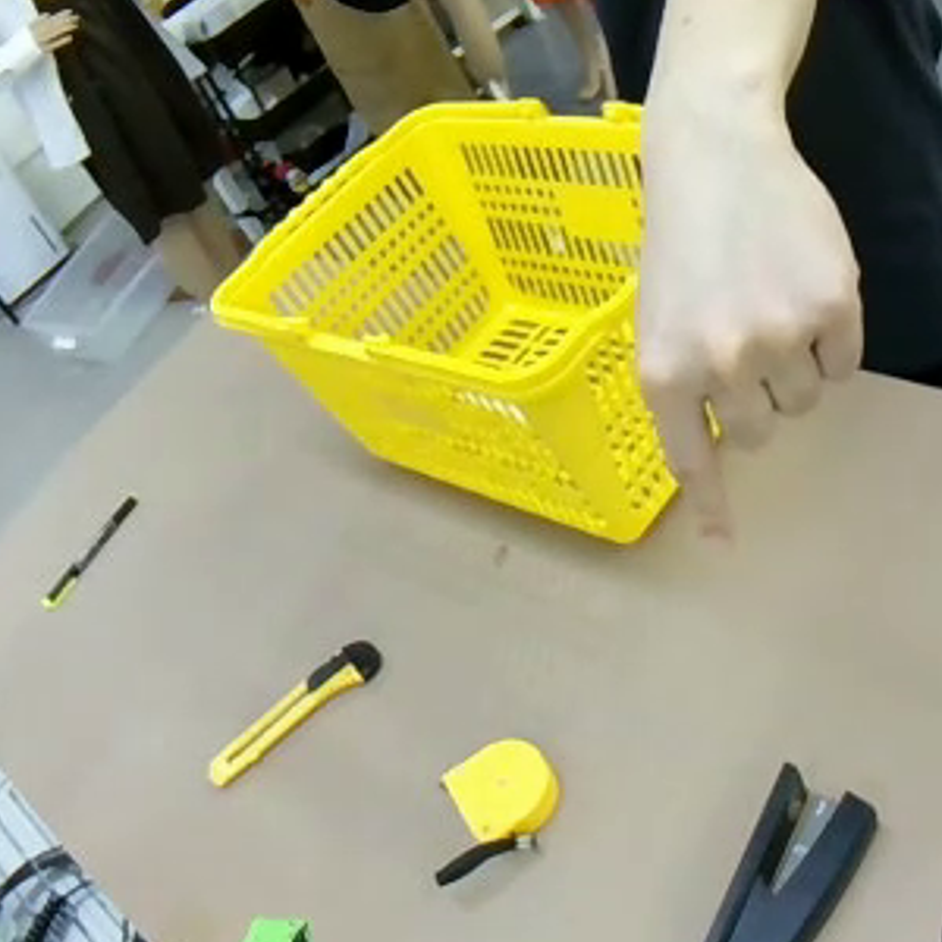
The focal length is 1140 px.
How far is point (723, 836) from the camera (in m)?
0.599
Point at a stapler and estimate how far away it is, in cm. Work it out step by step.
Position in the image: (808, 843)
Endpoints: (737, 870), (828, 913)
Apparent span = sqrt((828 - 737)^2 + (913 - 870)^2) = 101 px
Actual span: about 4.9 cm
Distance = focal length * actual span / apparent span = 1140 * 4.9 / 101 = 55.3 cm
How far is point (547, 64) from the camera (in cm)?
332.8
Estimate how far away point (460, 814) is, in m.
0.666
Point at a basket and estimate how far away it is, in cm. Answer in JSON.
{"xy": [444, 293], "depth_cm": 91.3}
